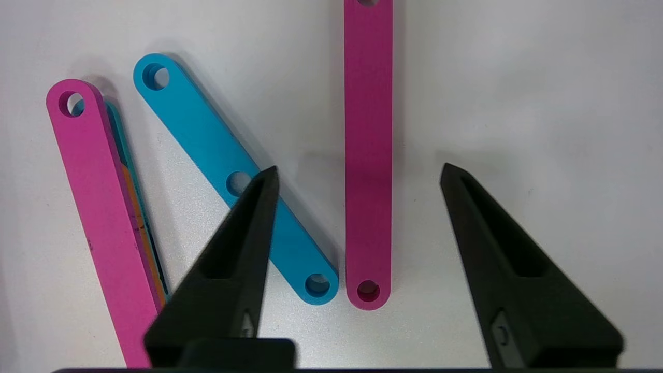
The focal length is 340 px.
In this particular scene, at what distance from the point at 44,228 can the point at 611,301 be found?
0.24 meters

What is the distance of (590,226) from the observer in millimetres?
136

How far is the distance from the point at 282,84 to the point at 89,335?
0.449ft

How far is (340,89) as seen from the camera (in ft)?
0.43

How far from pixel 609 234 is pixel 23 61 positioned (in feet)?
0.81

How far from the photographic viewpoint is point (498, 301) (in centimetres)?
8.9

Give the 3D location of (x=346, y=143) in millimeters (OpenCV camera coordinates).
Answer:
(5, -18, 127)

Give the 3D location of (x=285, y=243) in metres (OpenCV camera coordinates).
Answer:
(-0.019, 0.021, 0.134)

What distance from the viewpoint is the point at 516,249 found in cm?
9.6

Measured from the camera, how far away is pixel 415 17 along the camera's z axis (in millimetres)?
129

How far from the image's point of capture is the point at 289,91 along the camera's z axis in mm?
133

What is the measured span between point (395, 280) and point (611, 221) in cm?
9.1

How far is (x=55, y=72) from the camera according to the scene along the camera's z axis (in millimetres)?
134

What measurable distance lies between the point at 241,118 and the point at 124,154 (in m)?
0.05

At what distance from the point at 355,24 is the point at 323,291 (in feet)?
0.34

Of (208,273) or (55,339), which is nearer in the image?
(208,273)

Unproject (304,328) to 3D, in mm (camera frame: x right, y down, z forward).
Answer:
(-12, 59, 143)

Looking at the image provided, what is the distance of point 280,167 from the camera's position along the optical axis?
0.447 ft

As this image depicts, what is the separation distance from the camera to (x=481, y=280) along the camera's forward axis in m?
0.10

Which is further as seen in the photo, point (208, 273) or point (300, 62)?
point (300, 62)

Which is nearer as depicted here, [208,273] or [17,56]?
[208,273]
